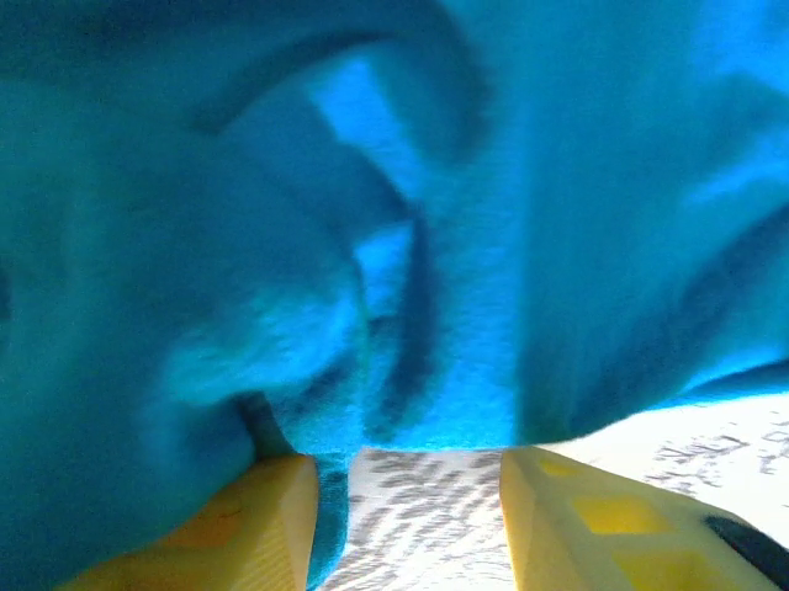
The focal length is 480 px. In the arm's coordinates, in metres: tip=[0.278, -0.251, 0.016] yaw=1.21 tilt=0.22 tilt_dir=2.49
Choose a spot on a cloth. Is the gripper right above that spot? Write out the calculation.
Cloth: pixel (448, 224)
Where the gripper would land: (407, 469)
Gap right in the image ≈ 0.007 m
Gap up in the image ≈ 0.047 m
Image right, in the arm's axes = (cos(yaw), sin(yaw)) = (cos(1.21), sin(1.21)) = (0.353, 0.936)
Image up, in the arm's axes = (-sin(yaw), cos(yaw)) = (-0.936, 0.353)
Move = gap right * image right + gap up * image up = 0.007 * (0.353, 0.936) + 0.047 * (-0.936, 0.353) = (-0.042, 0.023) m
New position = tip + move = (0.278, -0.251) + (-0.042, 0.023) = (0.236, -0.228) m
Length of the move = sqrt((-0.042)^2 + 0.023^2) = 0.048 m
Lined up (within 0.02 m)? 0.048 >= 0.02, so no
